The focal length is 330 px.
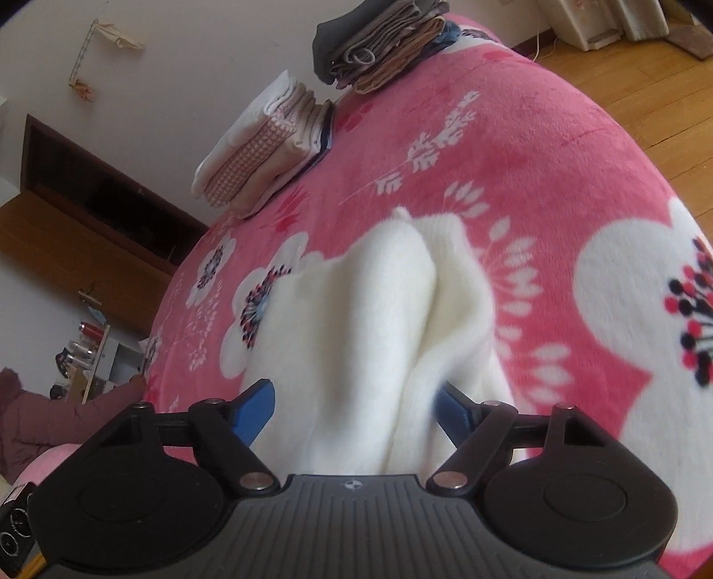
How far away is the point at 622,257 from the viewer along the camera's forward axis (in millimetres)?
149

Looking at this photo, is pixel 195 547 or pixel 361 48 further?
pixel 361 48

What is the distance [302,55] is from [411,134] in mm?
1242

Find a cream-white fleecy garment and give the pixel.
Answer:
(364, 320)

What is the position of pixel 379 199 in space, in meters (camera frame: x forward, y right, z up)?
(0.365, 0.029, 0.121)

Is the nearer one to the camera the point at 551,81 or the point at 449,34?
the point at 551,81

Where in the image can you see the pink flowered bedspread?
(534, 146)

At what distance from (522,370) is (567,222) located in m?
0.104

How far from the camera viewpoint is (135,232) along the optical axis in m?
2.561

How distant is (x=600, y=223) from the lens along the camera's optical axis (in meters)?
0.166

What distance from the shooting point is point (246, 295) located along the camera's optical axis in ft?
1.729

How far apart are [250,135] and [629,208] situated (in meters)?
0.593

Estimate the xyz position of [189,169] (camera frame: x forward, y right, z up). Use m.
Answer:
(1.668, -0.963, 0.808)

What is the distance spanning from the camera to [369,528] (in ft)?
0.152

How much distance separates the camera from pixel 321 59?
47.7cm

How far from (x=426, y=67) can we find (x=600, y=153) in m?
0.410

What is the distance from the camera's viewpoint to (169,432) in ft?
0.246

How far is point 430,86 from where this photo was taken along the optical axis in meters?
0.412
